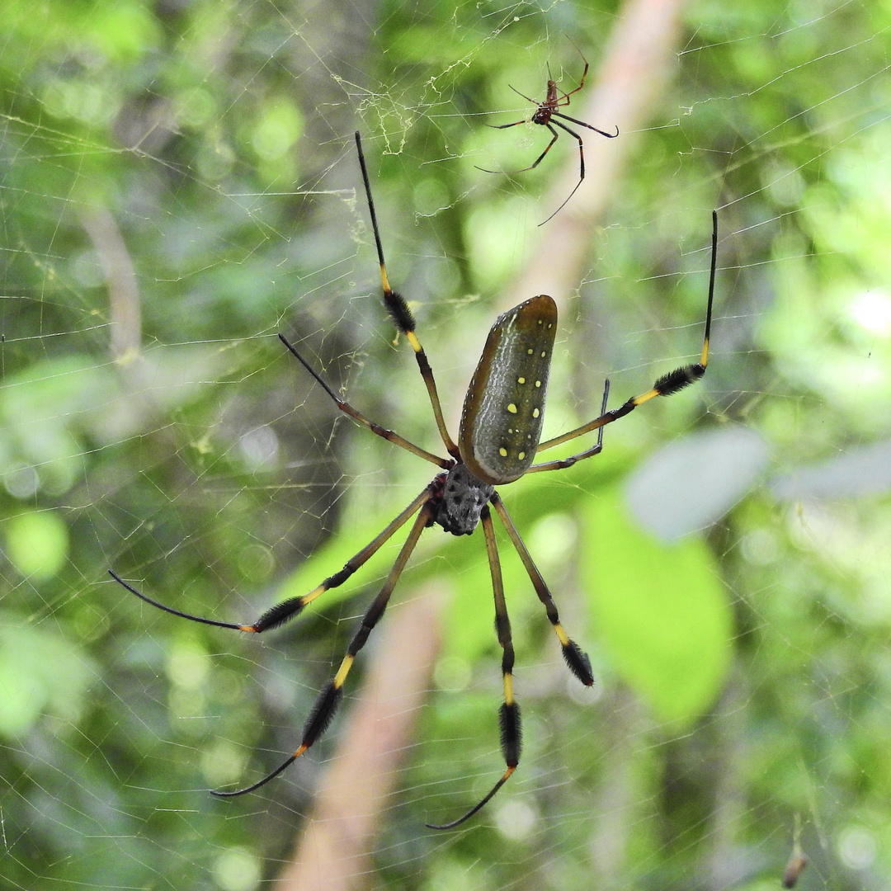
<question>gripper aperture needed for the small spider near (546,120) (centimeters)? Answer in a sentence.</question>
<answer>That'd be about 1.9 centimetres.</answer>
